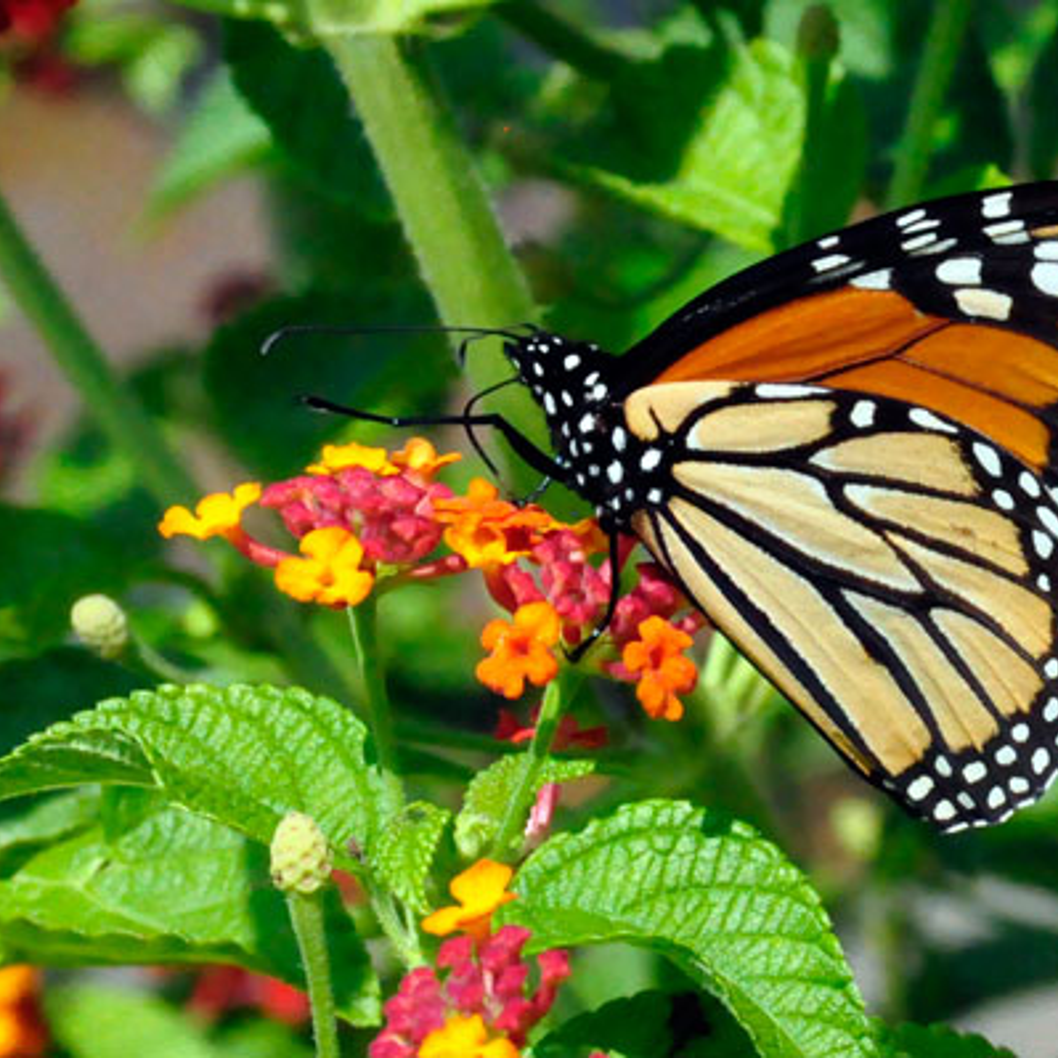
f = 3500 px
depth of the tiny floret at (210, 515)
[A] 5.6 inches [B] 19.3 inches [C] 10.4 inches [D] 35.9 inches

C

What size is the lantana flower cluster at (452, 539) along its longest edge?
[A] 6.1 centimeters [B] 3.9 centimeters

B

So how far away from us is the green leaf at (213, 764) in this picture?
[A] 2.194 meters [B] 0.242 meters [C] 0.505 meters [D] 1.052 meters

B

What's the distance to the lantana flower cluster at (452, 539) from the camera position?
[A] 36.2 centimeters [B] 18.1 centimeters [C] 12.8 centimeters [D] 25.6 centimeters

D

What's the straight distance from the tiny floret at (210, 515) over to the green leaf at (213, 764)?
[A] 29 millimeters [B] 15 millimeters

A

